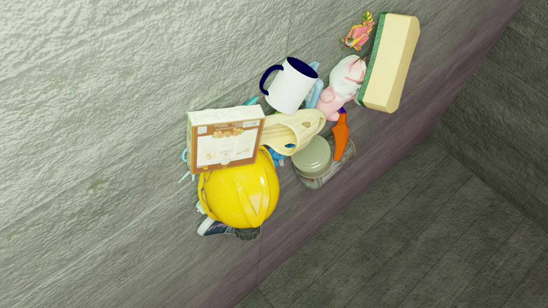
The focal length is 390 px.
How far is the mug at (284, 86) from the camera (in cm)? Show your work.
Endpoints: (302, 61), (272, 108)
True span ≈ 11.8 cm
Apparent span = sqrt((302 - 272)^2 + (108 - 61)^2) = 56 px
Distance from the camera = focal length * true span / apparent span = 390 * 11.8 / 56 = 82.2 cm
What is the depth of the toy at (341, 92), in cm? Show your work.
Endpoints: (359, 56), (330, 121)
True span ≈ 19.1 cm
Apparent span = sqrt((359 - 330)^2 + (121 - 56)^2) = 71 px
Distance from the camera = focal length * true span / apparent span = 390 * 19.1 / 71 = 104.9 cm
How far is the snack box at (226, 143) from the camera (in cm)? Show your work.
Endpoints: (186, 137), (260, 137)
True span ≈ 14.8 cm
Apparent span = 260 - 186 = 74 px
Distance from the camera = focal length * true span / apparent span = 390 * 14.8 / 74 = 78.0 cm
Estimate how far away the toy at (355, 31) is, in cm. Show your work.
Endpoints: (372, 18), (343, 49)
True span ≈ 10.4 cm
Apparent span = sqrt((372 - 343)^2 + (49 - 18)^2) = 42 px
Distance from the camera = focal length * true span / apparent span = 390 * 10.4 / 42 = 96.6 cm
